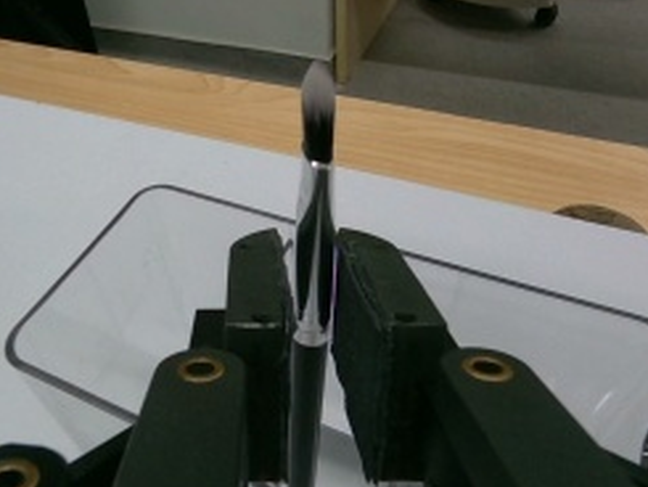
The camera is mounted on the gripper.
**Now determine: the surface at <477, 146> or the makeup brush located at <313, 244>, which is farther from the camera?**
The surface at <477, 146>.

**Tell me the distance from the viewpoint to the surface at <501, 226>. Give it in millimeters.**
282 millimeters.

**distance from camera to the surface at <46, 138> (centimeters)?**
34.0 centimeters.

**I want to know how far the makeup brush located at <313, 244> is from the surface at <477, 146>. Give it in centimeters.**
28.2 centimeters.

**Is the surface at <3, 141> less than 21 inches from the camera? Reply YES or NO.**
YES.

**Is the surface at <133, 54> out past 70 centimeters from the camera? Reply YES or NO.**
YES.

